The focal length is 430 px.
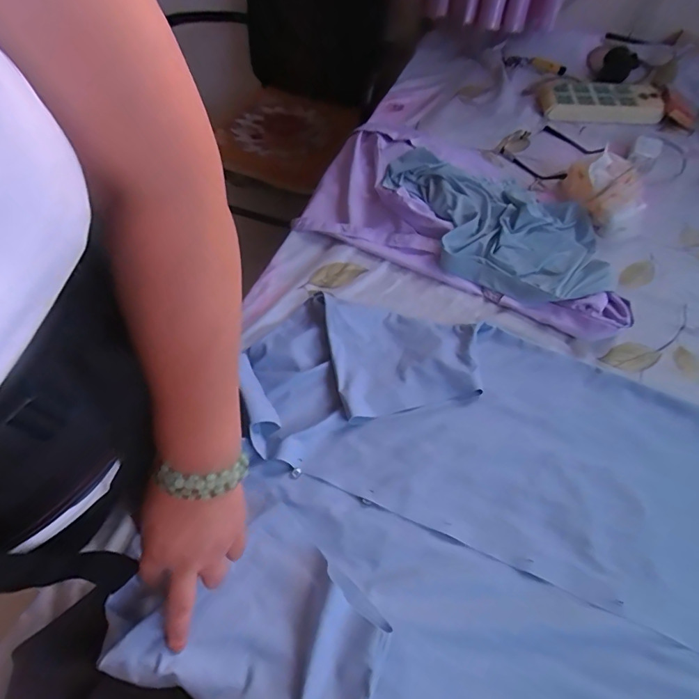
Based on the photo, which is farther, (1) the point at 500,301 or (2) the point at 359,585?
(1) the point at 500,301

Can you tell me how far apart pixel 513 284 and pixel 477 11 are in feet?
2.541

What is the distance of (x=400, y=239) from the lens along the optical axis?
2.211 ft

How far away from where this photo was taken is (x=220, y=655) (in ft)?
1.216

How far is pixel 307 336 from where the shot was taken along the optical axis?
1.859 ft

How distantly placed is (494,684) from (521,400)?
29.0cm

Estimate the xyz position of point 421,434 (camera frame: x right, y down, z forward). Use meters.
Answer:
(0.085, 0.100, 0.507)

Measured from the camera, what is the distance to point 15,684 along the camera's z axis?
0.364 meters

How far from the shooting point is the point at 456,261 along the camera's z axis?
630mm

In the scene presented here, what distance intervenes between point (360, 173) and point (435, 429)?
0.480m

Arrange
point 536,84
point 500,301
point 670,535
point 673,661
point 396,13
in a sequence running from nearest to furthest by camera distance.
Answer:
point 673,661
point 670,535
point 500,301
point 536,84
point 396,13

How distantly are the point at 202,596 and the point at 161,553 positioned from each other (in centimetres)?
9.0

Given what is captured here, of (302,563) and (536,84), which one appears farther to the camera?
(536,84)

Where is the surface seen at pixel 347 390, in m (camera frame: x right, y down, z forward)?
(-0.003, 0.049, 0.520)

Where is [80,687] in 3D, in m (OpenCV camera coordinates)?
(-0.227, 0.285, 0.364)

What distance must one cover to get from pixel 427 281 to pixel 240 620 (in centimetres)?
47.4

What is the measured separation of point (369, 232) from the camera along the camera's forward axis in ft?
2.201

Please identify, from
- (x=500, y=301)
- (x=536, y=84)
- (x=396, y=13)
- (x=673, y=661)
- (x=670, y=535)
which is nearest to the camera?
(x=673, y=661)

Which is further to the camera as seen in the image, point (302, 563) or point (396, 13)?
point (396, 13)

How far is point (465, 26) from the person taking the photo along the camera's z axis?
3.323 feet

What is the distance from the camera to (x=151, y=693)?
1.194 feet

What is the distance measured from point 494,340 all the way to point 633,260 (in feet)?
0.925

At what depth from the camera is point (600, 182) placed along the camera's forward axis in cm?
72.5
